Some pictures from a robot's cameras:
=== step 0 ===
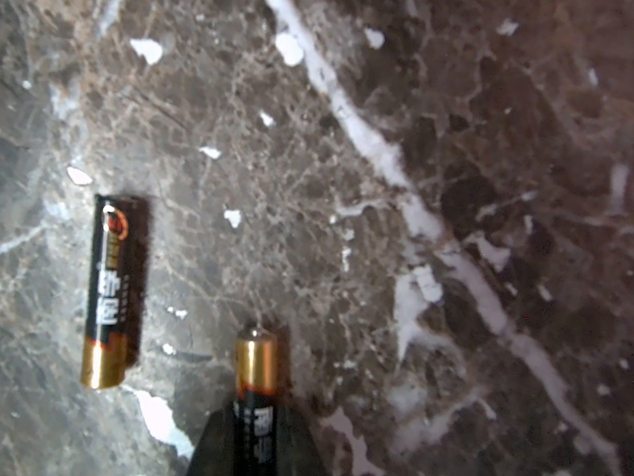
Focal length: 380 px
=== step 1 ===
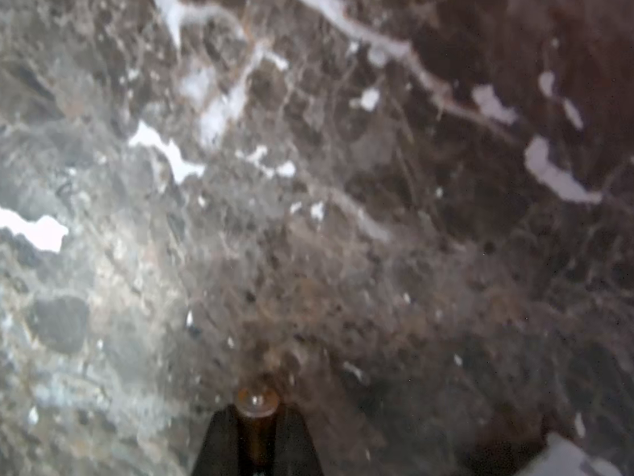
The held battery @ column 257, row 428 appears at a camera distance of 8.8 centimetres.
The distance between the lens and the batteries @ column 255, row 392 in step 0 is 9.1 centimetres.
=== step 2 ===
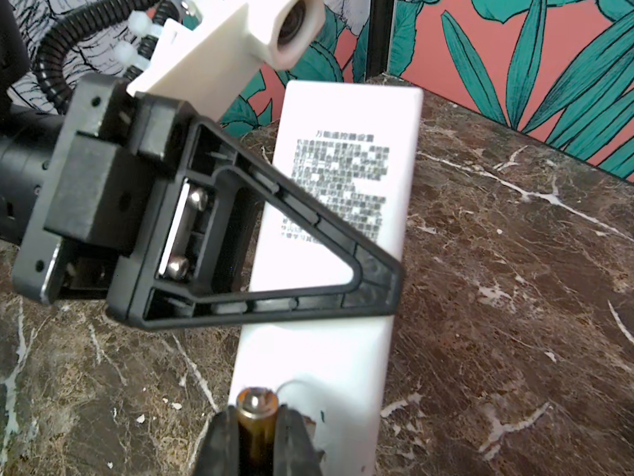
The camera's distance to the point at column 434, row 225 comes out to 46.4 centimetres.
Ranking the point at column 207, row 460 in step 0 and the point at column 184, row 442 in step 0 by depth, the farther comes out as the point at column 184, row 442 in step 0.
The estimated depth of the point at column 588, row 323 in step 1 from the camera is 10.9 centimetres.
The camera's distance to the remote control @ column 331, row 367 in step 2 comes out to 12.4 centimetres.
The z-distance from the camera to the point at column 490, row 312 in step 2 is 39.1 centimetres.
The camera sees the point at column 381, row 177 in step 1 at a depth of 9.6 centimetres.
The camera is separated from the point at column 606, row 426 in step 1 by 11.4 centimetres.
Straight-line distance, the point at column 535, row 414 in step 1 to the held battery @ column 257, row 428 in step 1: 7.2 centimetres.
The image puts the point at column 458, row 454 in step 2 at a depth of 31.1 centimetres.
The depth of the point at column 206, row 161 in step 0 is 9.3 centimetres.
